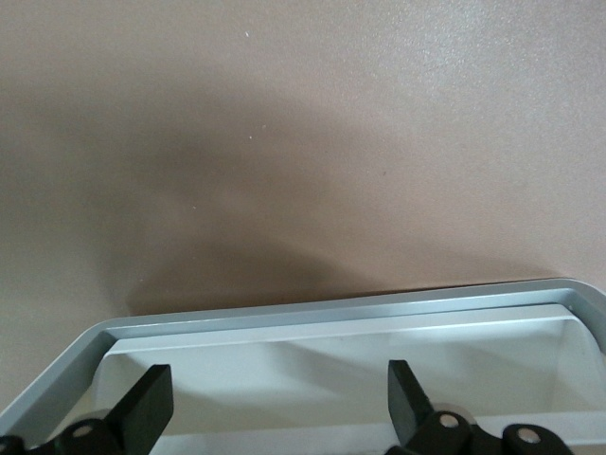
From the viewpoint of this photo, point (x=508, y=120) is 168 millimetres away.
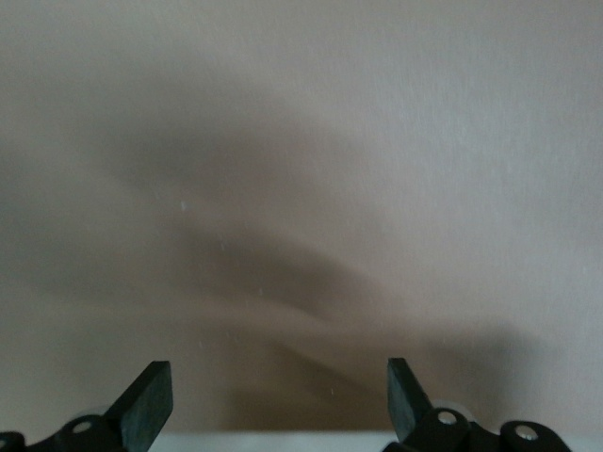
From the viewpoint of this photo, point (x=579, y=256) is 189 millimetres away.
